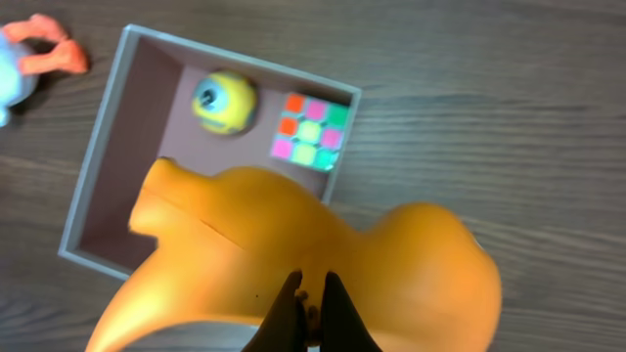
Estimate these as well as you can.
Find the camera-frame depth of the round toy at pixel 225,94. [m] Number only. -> 0.274
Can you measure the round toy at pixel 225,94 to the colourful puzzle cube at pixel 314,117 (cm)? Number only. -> 8.0
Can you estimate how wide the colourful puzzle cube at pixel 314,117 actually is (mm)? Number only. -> 55
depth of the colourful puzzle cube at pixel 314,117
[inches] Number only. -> 10.5
